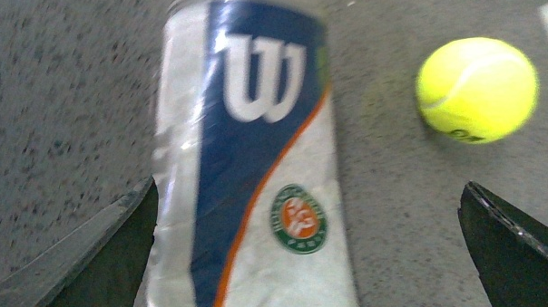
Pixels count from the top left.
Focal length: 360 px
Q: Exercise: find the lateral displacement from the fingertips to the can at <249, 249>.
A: 17 mm left
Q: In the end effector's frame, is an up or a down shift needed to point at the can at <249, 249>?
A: down
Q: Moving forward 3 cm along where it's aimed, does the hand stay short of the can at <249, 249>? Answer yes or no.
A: no
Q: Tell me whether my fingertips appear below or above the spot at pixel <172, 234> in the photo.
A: above
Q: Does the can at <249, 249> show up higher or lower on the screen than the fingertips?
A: lower
